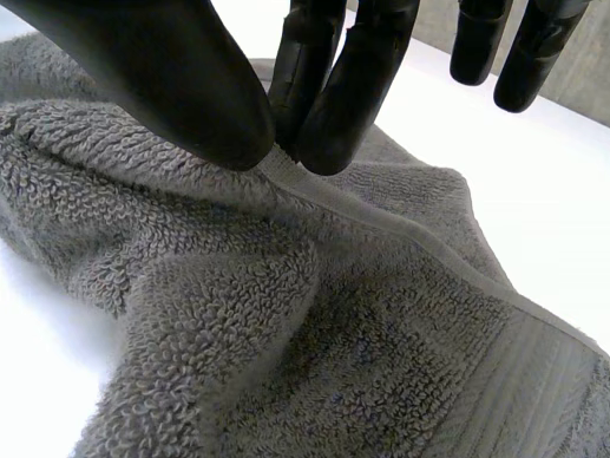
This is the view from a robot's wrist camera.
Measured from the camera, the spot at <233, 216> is 5.8 in away.
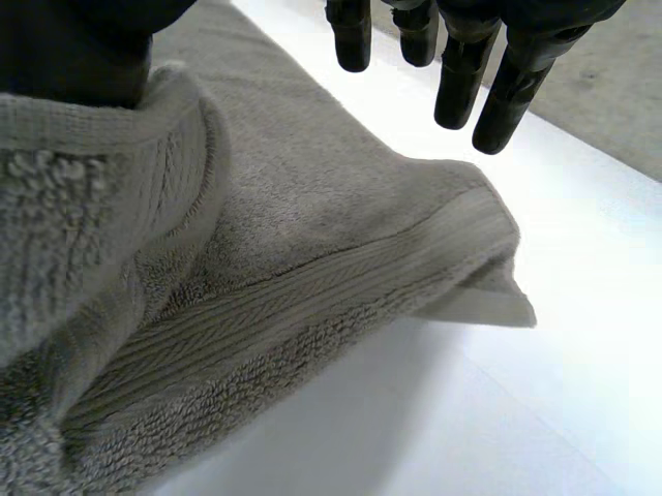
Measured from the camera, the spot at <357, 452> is 6.3 in away.
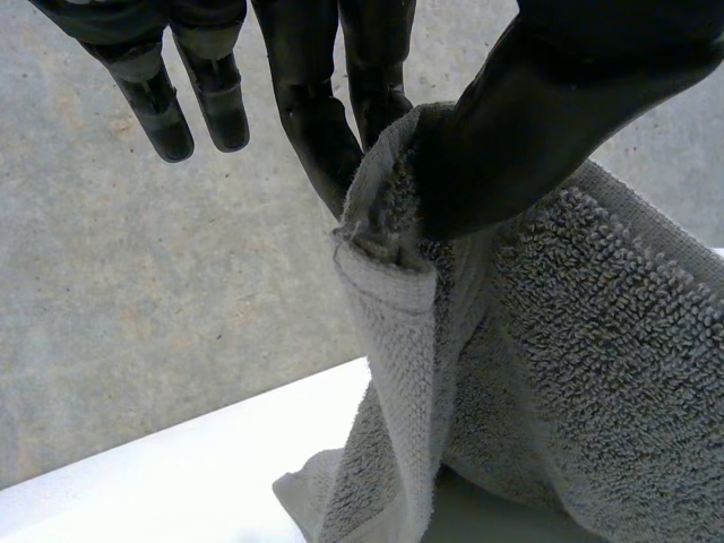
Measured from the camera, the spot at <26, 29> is 21.2 in away.
